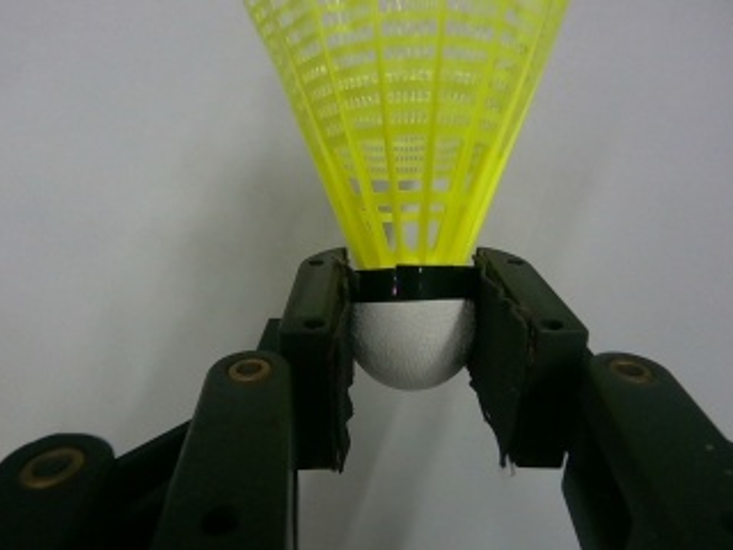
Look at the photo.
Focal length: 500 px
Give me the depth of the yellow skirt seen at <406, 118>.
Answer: The yellow skirt seen at <406, 118> sits about 3.3 in away.
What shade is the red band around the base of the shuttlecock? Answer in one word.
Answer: Black
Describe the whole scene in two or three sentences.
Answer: A dark two-fingered gripper is holding a badminton shuttlecock by its rounded white base. The shuttlecock's bright yellow mesh skirt opens out toward the top of the view. Behind it is a plain pale grey surface with soft shadows.
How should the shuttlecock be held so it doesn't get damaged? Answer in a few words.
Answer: Gently, by its rounded base.
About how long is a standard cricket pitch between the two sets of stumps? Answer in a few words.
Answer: About 20 metres (22 yards).
